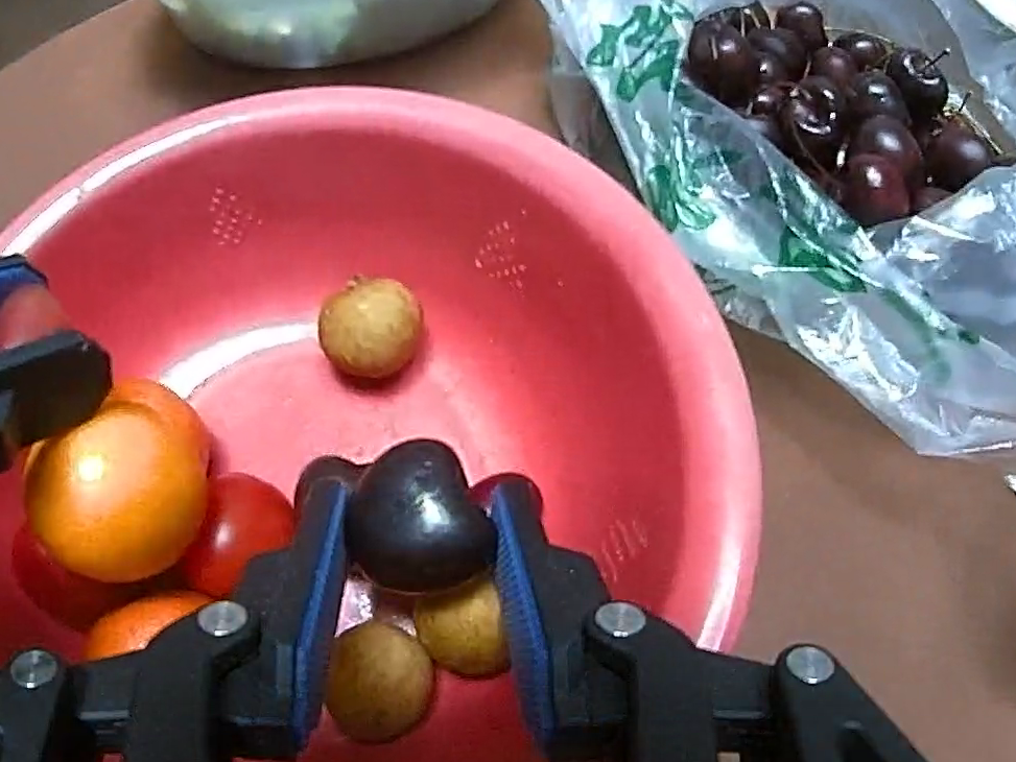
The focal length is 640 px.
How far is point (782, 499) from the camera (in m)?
0.154
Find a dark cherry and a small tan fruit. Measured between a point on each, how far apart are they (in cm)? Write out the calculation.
Dark cherry: pixel (418, 534), depth ≈ 10.9 cm
Small tan fruit: pixel (372, 323), depth ≈ 16.4 cm
Gap in the image plane ≈ 4.0 cm
Depth gap = 16.4 - 10.9 = 5.5 cm
Straight-line distance = √(gap in the image plane² + depth gap²) = √(4.0² + 5.5²) = 6.8 cm
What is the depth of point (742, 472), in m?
0.101
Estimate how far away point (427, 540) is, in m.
0.109
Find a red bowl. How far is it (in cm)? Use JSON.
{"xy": [574, 360], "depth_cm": 14.8}
